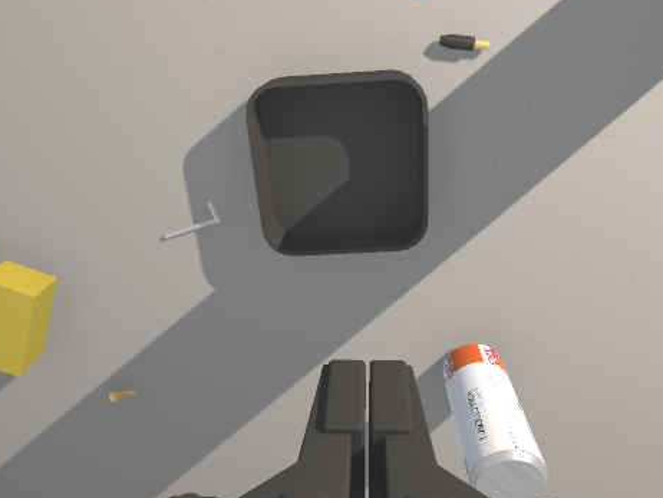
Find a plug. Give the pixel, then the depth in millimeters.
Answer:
[462,42], 345 millimeters

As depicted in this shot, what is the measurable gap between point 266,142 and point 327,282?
12.6 cm

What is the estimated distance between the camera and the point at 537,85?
361 mm

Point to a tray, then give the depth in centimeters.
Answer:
(340, 162), 38.8 centimeters

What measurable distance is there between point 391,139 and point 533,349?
229mm

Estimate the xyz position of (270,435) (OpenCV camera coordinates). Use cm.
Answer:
(-5.9, 18.5, 50.3)

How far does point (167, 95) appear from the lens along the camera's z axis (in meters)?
0.38

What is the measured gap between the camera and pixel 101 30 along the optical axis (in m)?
0.36

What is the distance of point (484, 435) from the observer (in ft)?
1.14

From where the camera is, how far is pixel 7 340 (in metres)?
0.43

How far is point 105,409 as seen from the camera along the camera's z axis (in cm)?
50.0

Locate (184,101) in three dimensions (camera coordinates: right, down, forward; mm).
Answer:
(-107, -108, 380)

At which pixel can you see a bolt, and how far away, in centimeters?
(119,395), 48.3 centimeters

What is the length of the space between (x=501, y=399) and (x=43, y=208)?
389mm

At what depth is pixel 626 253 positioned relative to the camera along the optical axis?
1.335ft

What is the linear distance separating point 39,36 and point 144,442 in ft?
1.22

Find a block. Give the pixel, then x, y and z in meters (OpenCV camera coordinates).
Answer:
(12, 317), at (-0.257, 0.056, 0.423)

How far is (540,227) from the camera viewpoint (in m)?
0.40

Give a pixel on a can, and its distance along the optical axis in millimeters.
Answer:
(492, 428), 349 millimeters
